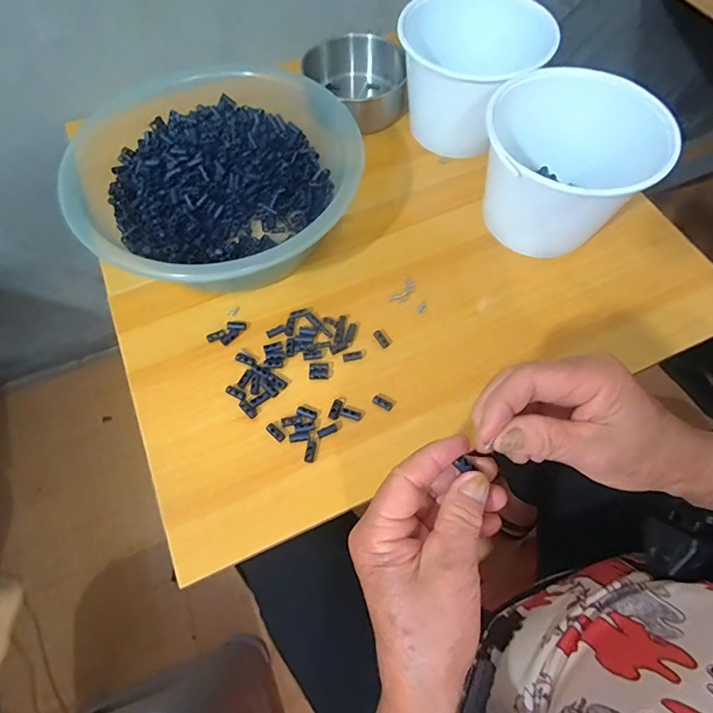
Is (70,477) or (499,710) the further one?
(70,477)

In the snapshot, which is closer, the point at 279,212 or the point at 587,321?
the point at 587,321

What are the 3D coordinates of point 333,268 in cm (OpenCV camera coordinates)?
(-2.4, -9.2, 46.5)

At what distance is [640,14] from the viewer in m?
0.74

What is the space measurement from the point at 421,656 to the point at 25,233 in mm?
749

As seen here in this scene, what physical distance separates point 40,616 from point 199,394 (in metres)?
0.65

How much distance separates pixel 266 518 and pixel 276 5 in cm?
57.8

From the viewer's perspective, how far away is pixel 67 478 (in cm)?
83.7

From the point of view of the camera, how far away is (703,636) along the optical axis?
8.63 inches

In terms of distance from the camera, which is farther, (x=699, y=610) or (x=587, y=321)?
(x=587, y=321)

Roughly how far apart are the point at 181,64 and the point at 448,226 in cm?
39.2

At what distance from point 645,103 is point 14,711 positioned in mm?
1128

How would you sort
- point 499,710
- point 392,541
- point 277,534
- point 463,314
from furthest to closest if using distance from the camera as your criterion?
point 463,314 > point 277,534 > point 499,710 > point 392,541

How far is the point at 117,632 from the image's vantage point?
76.7cm

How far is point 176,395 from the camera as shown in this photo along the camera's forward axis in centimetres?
40.3

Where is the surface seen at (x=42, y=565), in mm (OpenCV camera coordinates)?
(-559, 372, 790)

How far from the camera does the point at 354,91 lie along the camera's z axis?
1.919ft

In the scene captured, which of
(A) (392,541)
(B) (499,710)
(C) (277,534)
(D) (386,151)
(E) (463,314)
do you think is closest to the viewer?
(A) (392,541)

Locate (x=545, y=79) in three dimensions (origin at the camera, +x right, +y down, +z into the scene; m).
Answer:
(0.184, -0.270, 0.434)

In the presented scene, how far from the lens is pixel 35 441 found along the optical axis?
846 mm

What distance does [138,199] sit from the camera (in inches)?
17.70

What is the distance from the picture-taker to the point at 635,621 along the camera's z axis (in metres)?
0.26

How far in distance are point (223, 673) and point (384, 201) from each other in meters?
0.63
